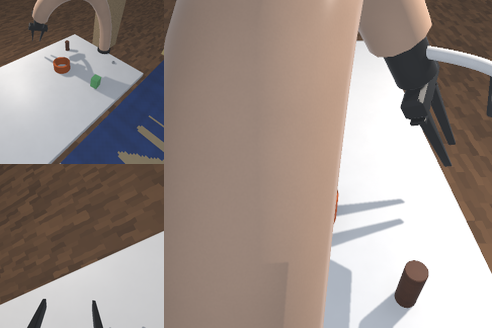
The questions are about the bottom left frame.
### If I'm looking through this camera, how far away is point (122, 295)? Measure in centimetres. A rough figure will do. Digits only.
21

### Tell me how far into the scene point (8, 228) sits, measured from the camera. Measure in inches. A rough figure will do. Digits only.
45

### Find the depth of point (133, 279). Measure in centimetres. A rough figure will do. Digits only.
21

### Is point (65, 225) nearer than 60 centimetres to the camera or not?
no

